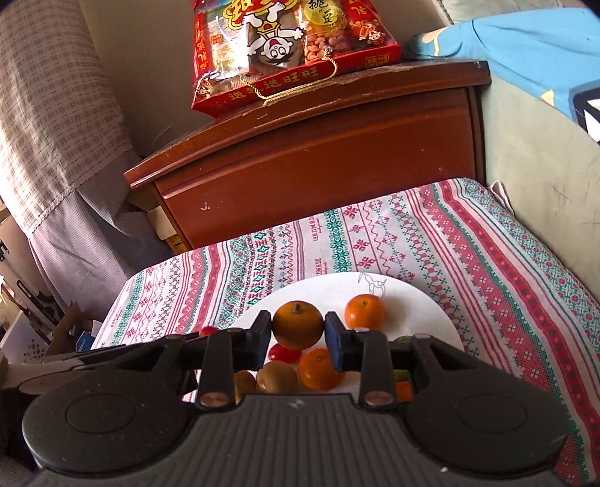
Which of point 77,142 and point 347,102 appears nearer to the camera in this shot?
point 347,102

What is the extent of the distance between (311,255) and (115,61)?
808 mm

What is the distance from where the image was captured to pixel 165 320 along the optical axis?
314 mm

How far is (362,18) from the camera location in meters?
0.328

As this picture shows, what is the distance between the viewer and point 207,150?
11.96 inches

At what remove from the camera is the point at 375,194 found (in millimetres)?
339

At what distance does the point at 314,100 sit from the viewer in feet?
0.861

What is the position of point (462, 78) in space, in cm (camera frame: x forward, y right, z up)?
(22.6, 18.6, 19.4)

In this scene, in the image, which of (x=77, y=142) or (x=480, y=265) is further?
(x=77, y=142)

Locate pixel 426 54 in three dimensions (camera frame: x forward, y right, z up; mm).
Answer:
(345, 220, 332)

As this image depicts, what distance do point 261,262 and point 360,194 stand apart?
15.0 cm

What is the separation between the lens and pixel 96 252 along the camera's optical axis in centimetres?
48.1

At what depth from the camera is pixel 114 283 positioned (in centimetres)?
52.6

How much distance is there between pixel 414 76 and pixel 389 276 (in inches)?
8.39

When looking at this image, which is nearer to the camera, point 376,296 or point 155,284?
point 376,296

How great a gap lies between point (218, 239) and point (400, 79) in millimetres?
319

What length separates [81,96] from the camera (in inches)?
15.94

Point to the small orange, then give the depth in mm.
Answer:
[297, 325], 132 mm

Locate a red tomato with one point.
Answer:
[285,353]
